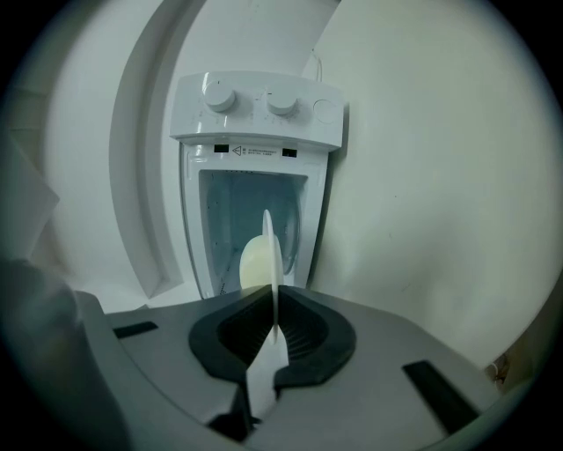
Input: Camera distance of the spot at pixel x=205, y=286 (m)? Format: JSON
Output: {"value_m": 0.242}
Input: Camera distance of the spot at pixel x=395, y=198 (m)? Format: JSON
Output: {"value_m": 0.110}
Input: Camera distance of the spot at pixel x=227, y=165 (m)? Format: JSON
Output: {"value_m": 0.181}
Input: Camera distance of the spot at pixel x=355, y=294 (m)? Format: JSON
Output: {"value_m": 0.160}
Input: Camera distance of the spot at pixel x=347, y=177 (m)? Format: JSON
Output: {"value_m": 0.185}
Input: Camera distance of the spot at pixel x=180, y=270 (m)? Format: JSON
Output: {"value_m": 0.594}
